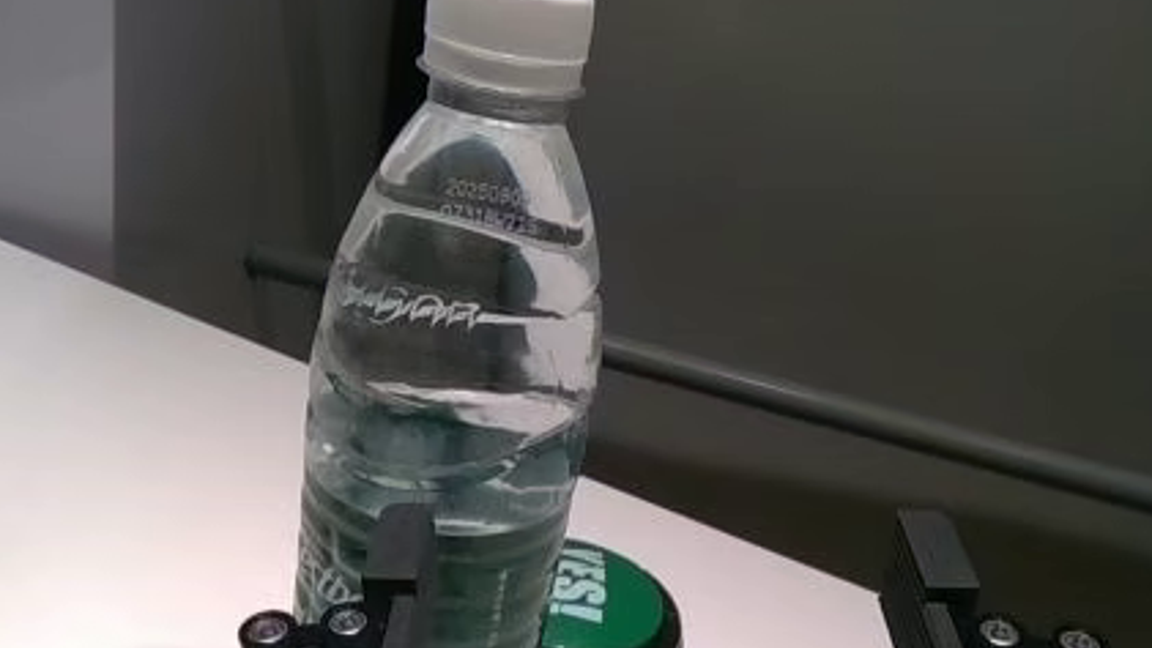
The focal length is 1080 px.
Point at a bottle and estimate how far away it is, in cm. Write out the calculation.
Position in the image: (455, 351)
Endpoints: (313, 350), (590, 400)
Size in pixels = √((590 − 313)² + (400 − 350)²) = 281 px
Real size ≈ 5.6 cm
Depth = focal length × real size / size in pixels = 1080 × 5.6 / 281 = 21.5 cm
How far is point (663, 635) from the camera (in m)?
0.343
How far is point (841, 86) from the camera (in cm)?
80.5
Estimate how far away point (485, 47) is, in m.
0.189
